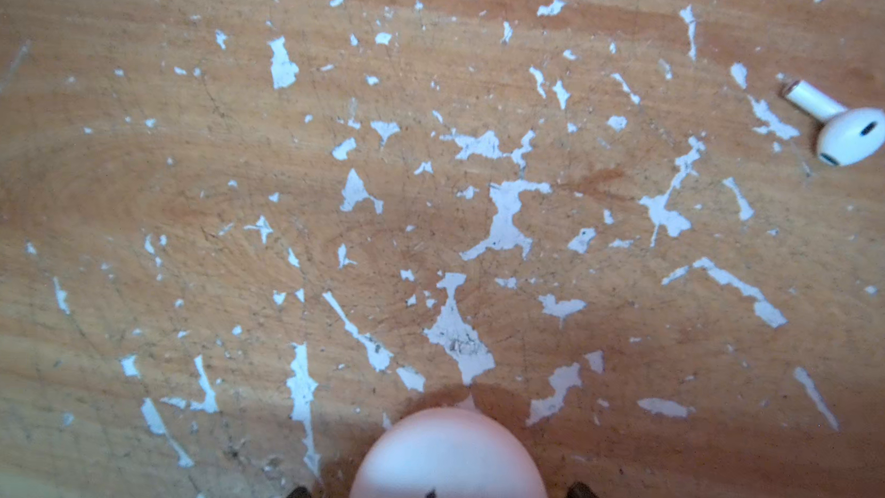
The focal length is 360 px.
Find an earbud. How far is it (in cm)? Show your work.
Pixel: (853, 136)
Edge pixels: (819, 157), (839, 102)
Apparent span = √((839 - 819)² + (157 - 102)²) = 59 px
True span ≈ 1.9 cm
Distance from the camera = focal length · true span / apparent span = 360 · 1.9 / 59 = 11.6 cm
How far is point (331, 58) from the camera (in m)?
0.13
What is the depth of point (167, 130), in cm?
12.2
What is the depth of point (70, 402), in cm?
10.4
